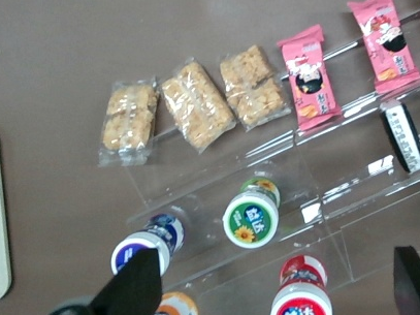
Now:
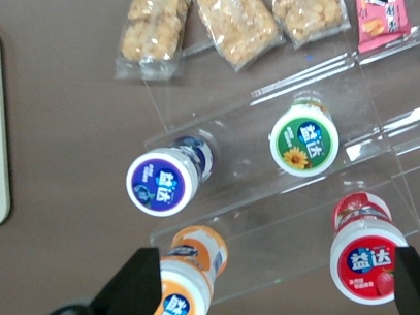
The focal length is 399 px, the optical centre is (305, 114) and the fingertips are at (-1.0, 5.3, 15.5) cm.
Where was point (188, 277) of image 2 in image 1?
out of view
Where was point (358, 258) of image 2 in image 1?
out of view
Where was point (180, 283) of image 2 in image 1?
out of view
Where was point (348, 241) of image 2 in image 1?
[281, 302]
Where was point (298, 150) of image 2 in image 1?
[246, 228]
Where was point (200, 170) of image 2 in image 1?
[172, 245]
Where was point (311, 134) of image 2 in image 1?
[254, 215]
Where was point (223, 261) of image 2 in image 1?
out of view
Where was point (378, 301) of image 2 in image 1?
out of view
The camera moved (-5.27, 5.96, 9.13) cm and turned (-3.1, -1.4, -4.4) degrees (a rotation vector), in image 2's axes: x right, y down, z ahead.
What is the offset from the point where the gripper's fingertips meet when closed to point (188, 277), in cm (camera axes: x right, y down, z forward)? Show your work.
Same point in image 1: out of view, so can't triangulate
Depth ≈ 27.2 cm
Right of the camera ≈ -8.1 cm
Down from the camera ≈ 11.2 cm
Offset = (right, down, depth) − fingertips = (-8.1, 11.2, 27.2) − (-1.0, 5.3, 15.5) = (-7.1, 5.9, 11.7) cm
Between the fingers? no
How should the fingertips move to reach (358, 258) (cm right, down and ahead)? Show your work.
Same point in image 1: out of view, so can't triangulate
Depth ≈ 26.3 cm
Right of the camera = (x − centre x) × depth / focal length = (358 − 305) × 26.3 / 399 = 3.5 cm
Down from the camera = (y − centre y) × depth / focal length = (258 − 114) × 26.3 / 399 = 9.5 cm
Offset = (right, down, depth) − fingertips = (3.5, 9.5, 26.3) − (-1.0, 5.3, 15.5) = (4.5, 4.2, 10.8) cm
Between the fingers? no
